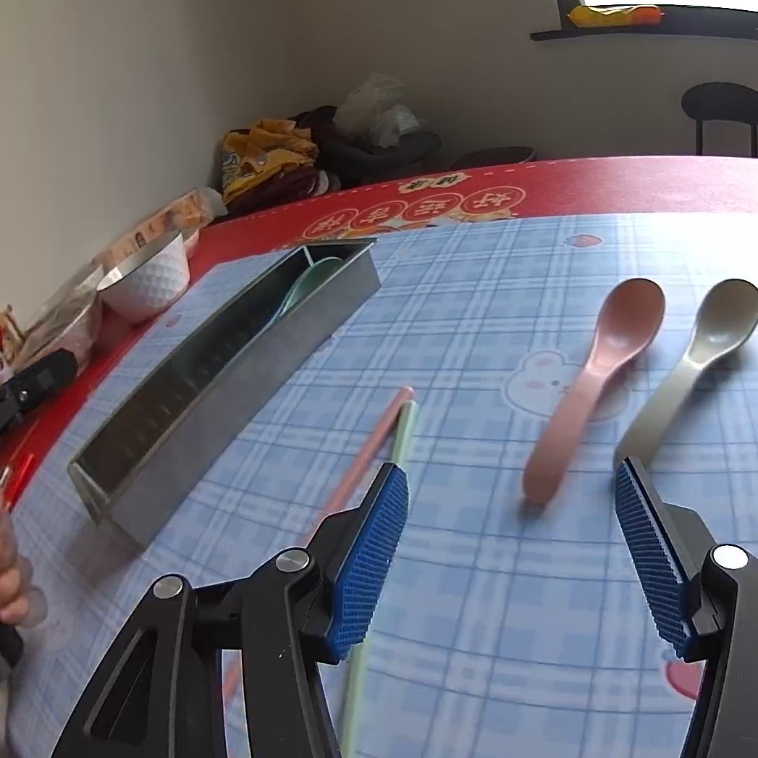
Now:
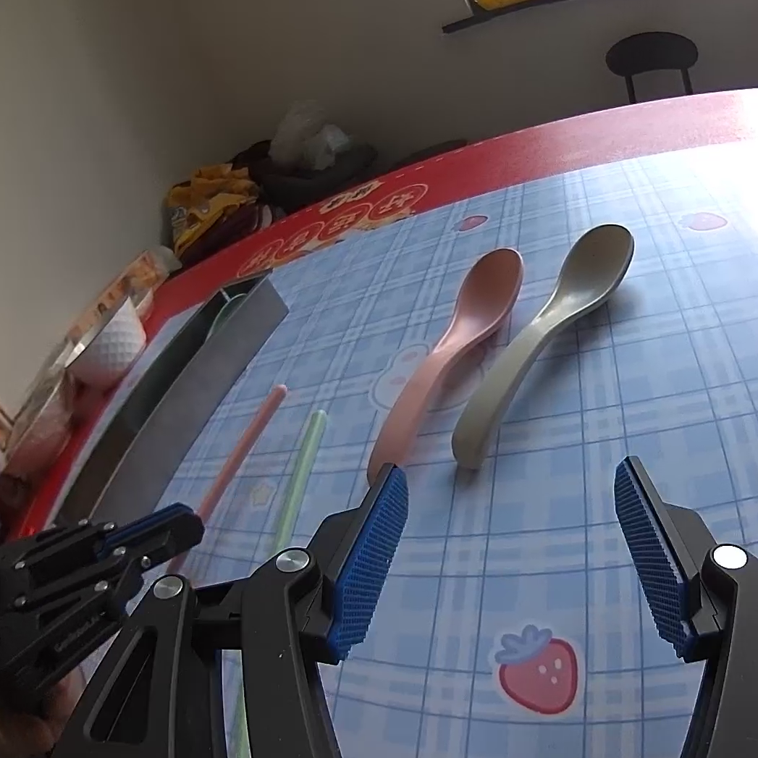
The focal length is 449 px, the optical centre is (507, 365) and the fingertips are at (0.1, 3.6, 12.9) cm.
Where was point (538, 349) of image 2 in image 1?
[693, 382]
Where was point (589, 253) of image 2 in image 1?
[723, 301]
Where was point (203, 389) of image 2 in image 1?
[288, 349]
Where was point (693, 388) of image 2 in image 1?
out of view
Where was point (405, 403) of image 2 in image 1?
[569, 410]
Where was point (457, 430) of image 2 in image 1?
[621, 444]
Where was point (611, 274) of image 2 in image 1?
[744, 324]
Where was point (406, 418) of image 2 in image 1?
[574, 425]
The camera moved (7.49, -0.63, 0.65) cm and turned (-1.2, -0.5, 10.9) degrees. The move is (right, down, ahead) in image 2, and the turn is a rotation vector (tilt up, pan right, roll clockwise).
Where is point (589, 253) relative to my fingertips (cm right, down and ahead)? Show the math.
Same point in image 1: (723, 301)
Lens distortion: too large to triangulate
Estimated depth ~ 22.7 cm
Right of the camera ~ 4.3 cm
Down from the camera ~ -5.9 cm
Offset = (right, down, depth) - fingertips = (4.3, -5.9, 22.7) - (0.1, 3.6, 12.9) = (4.2, -9.5, 9.8) cm
Between the fingers? no
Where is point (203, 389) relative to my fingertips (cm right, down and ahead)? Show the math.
Same point in image 1: (288, 349)
Lens distortion: too large to triangulate
Estimated depth ~ 26.8 cm
Right of the camera ~ -21.8 cm
Down from the camera ~ 1.7 cm
Offset = (right, down, depth) - fingertips = (-21.8, 1.7, 26.8) - (0.1, 3.6, 12.9) = (-21.9, -1.9, 13.9) cm
Between the fingers? no
